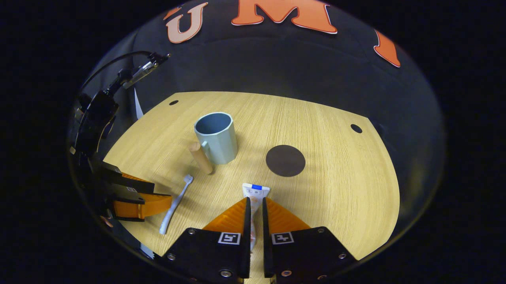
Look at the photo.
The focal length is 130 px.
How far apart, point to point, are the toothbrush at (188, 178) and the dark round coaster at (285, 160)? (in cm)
21.0 cm
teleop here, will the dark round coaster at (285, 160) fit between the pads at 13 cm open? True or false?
true
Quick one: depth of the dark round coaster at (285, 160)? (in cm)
26.2 cm
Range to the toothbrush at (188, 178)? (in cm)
22.7 cm
